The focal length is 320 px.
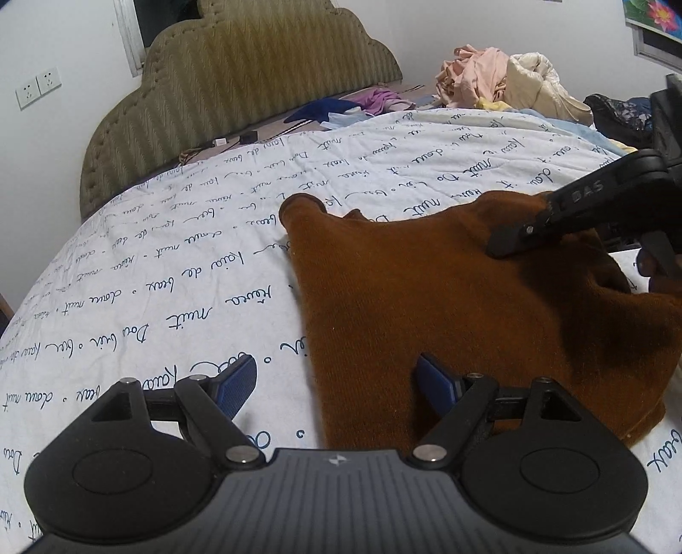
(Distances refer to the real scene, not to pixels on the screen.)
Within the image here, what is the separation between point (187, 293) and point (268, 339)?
0.116 m

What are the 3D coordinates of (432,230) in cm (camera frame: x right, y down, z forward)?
(8.0, -4.4, 25.6)

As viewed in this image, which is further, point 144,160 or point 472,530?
point 144,160

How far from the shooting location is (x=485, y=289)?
192mm

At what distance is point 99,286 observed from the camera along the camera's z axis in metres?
0.317

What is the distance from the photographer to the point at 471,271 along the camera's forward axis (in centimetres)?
20.7

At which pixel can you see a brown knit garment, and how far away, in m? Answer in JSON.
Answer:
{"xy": [448, 298], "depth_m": 0.191}

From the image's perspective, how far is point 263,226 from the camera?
36.4cm

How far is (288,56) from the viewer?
1.235 metres

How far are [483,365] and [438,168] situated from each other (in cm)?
34.5

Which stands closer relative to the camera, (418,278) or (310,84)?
(418,278)

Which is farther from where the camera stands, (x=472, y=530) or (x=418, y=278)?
(x=418, y=278)

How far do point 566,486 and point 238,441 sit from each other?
0.233ft

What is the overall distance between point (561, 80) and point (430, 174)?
185.4 cm

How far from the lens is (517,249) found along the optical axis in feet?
0.659

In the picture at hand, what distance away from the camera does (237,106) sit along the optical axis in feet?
3.787

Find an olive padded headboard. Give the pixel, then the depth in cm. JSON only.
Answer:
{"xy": [239, 85], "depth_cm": 112.1}

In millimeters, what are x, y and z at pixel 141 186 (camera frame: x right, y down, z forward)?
(-422, -208, 577)

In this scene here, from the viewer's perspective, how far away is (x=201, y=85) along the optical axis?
99.9cm
